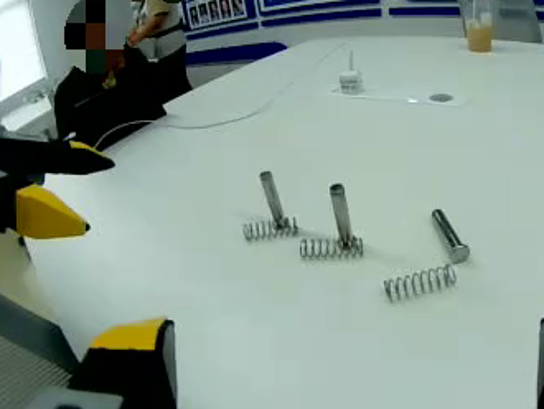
Input: Would the spot at <464, 192> be farther from the viewpoint than the spot at <300, 10>? (Y/N)
Output: N
Input: Would the spot at <505, 66> be farther from the viewpoint than the spot at <295, 2>? (Y/N)
Output: N
Input: Would the spot at <147, 177> be farther from the viewpoint than the spot at <442, 164>? (Y/N)
Output: Y
